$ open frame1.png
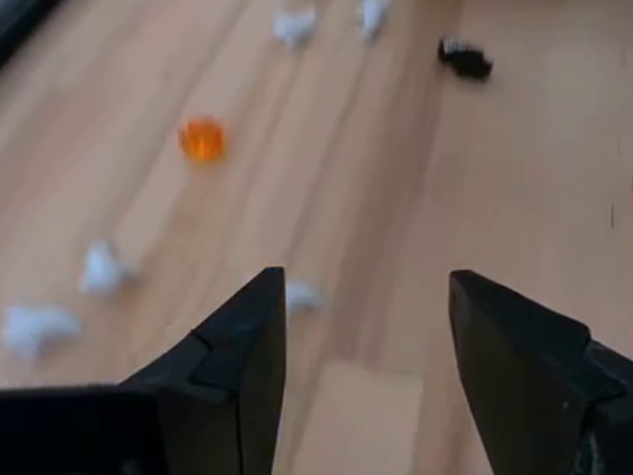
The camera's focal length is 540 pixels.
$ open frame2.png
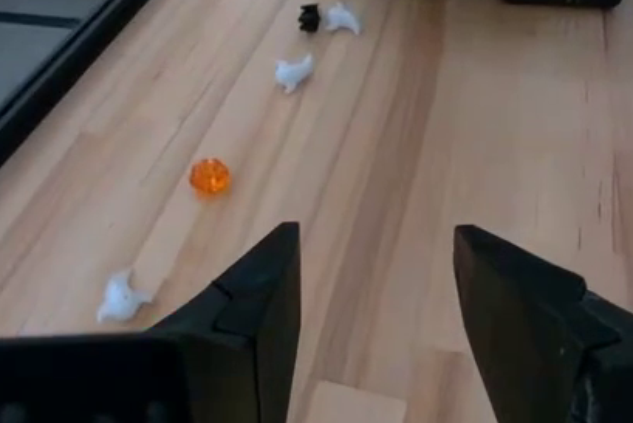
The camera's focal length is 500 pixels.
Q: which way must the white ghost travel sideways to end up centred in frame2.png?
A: right
